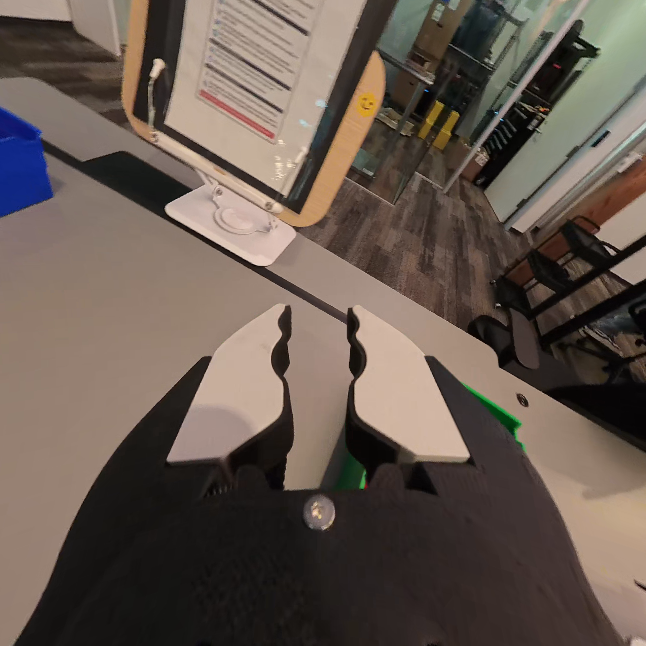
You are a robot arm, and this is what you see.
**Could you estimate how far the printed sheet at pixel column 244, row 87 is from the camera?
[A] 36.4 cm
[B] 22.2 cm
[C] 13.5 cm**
A

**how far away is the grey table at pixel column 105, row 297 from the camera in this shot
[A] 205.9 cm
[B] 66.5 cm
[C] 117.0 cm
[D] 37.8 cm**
D

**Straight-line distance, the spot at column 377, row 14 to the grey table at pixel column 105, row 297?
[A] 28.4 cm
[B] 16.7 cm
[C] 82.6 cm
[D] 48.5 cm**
D

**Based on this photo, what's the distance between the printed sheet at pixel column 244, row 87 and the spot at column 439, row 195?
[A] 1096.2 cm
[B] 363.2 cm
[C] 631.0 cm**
B

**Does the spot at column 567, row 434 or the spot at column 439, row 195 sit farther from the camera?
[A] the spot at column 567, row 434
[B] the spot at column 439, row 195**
B

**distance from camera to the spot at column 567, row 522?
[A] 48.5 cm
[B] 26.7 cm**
A

